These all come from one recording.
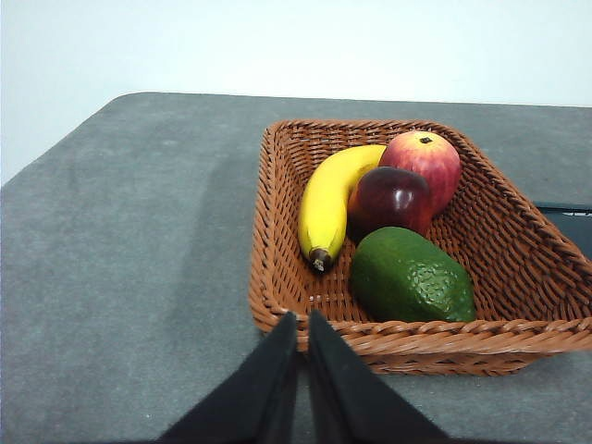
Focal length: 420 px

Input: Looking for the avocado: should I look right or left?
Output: right
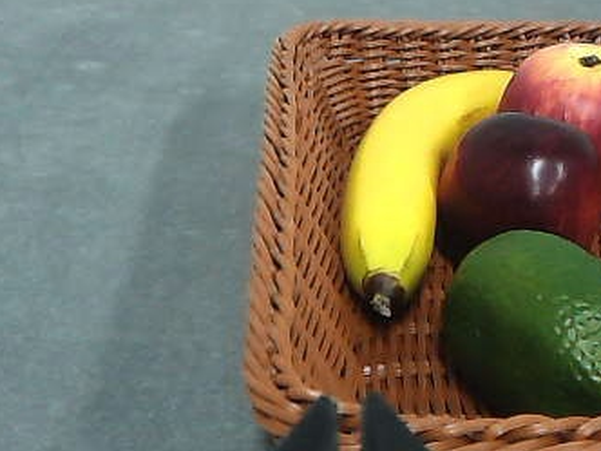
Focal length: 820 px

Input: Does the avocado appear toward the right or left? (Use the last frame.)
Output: right
